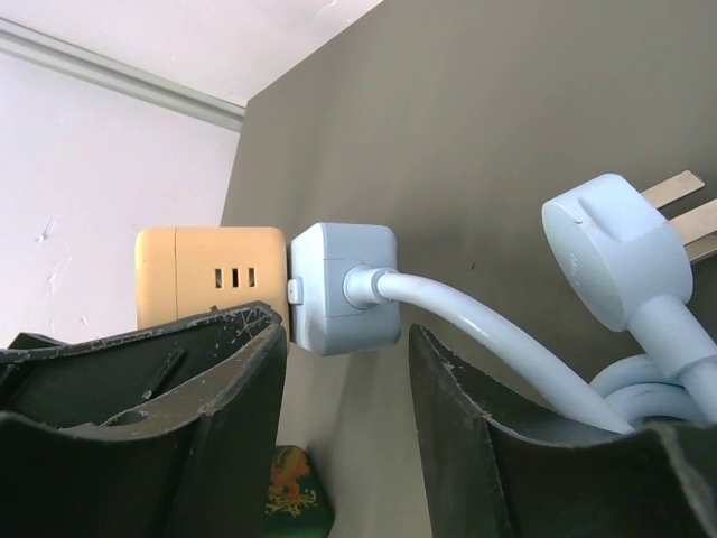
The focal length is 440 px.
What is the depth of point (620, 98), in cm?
13.4
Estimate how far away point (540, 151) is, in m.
0.157
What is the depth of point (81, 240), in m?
0.554
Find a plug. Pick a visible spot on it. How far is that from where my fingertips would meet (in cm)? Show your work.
Where the fingertips would meet: pixel (347, 332), depth: about 14.9 cm
Plug: pixel (193, 271), depth: about 16.4 cm
Forward = object depth - fingertip depth = 16.4 - 14.9 = 1.5 cm
Right of the fingertips: about -5.8 cm
Down from the fingertips: about -2.1 cm
Straight-line distance = sqrt(forward^2 + right^2 + down^2) = sqrt(1.5^2 + (-5.8)^2 + (-2.1)^2) = 6.3 cm
